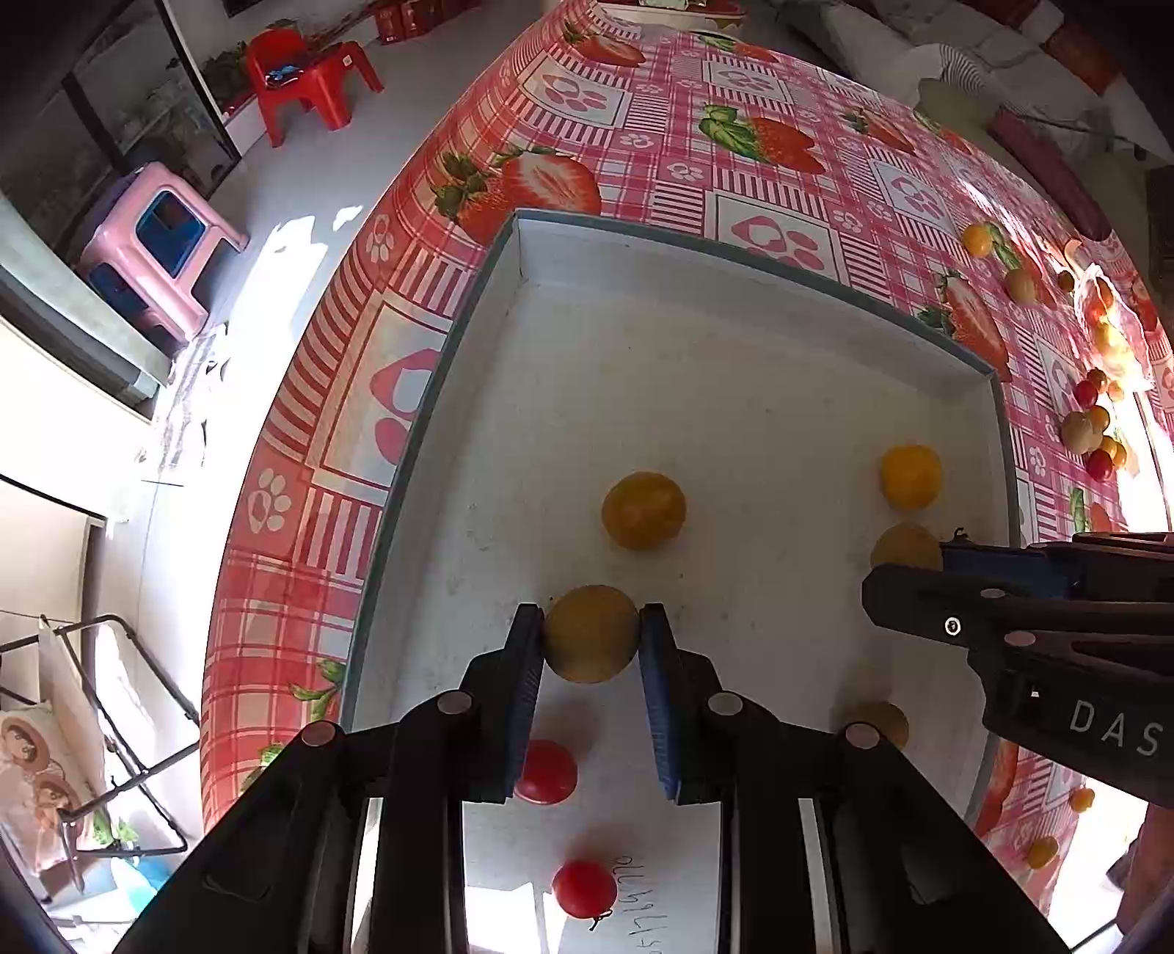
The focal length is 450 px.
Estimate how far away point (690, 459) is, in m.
0.145
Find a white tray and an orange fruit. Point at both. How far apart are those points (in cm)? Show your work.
White tray: at (734, 257), depth ≈ 13.4 cm
Orange fruit: at (644, 511), depth ≈ 12.3 cm
Offset across the image ≈ 9.3 cm
Depth offset = 13.4 - 12.3 = 1.1 cm
Distance = √(offset across the image² + depth offset²) = √(9.3² + 1.1²) = 9.4 cm
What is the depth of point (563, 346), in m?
0.155
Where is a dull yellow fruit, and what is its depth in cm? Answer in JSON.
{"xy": [591, 643], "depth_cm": 10.6}
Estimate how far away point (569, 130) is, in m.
0.194
